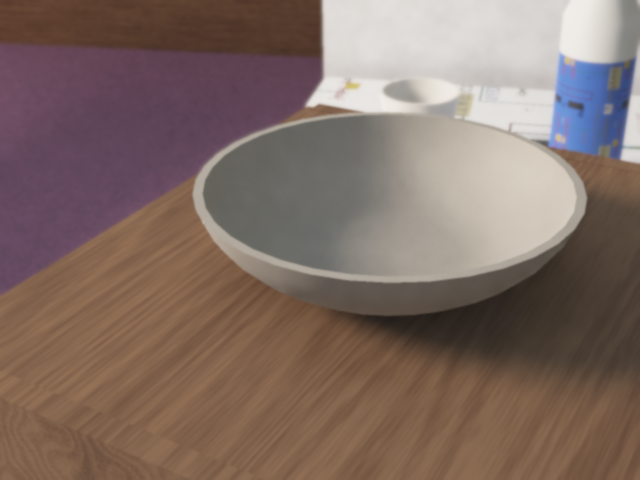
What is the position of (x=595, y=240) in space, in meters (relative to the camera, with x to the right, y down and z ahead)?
(0.094, 0.000, 0.312)

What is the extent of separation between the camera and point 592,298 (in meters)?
0.280

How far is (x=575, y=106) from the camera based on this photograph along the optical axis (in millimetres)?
927

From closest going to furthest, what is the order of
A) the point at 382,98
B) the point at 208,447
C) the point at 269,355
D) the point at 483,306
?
the point at 208,447 < the point at 269,355 < the point at 483,306 < the point at 382,98

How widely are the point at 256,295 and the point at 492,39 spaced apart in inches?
42.43

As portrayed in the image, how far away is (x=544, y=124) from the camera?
1.157m

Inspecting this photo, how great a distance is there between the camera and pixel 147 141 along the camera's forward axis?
3.208m

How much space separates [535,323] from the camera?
0.269m

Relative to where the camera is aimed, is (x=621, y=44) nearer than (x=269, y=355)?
No

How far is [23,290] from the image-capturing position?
0.951 ft

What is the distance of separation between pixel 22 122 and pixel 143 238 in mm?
3269

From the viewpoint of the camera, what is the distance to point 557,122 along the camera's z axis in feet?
3.131

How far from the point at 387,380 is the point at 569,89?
74.3 centimetres

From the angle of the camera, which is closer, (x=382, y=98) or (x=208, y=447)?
(x=208, y=447)

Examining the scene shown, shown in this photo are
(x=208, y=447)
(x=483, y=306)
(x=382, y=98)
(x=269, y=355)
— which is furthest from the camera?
(x=382, y=98)

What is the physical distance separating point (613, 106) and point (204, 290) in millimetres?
729

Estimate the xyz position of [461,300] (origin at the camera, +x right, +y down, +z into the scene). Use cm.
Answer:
(3.8, 1.6, 24.7)

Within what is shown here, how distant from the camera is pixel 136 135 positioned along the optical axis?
3.258 meters

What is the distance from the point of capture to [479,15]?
1.275m

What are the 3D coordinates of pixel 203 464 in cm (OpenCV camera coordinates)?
(-2.8, 5.4, 21.8)

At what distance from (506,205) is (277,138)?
84mm

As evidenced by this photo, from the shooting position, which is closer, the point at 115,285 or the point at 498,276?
the point at 498,276

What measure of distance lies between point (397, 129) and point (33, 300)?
0.466 ft
